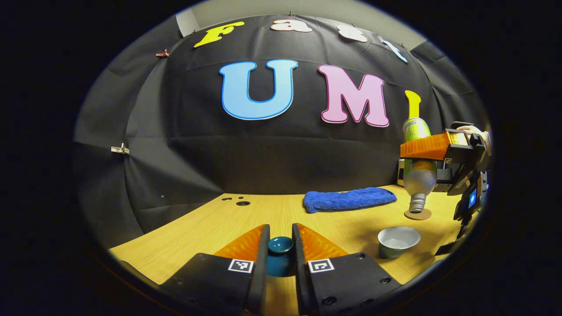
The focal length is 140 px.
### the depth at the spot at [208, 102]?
Approximately 48.9 centimetres

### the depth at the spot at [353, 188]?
Approximately 62.7 centimetres

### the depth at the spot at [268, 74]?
Approximately 48.3 centimetres

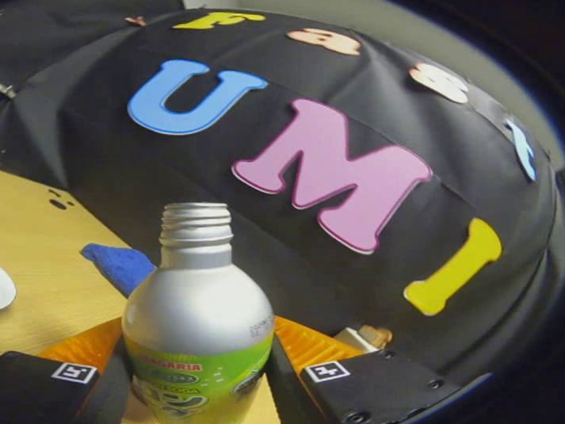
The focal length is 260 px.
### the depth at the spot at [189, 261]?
Approximately 8.8 centimetres

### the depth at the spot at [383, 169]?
Approximately 52.8 centimetres

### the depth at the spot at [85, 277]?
Approximately 27.0 centimetres

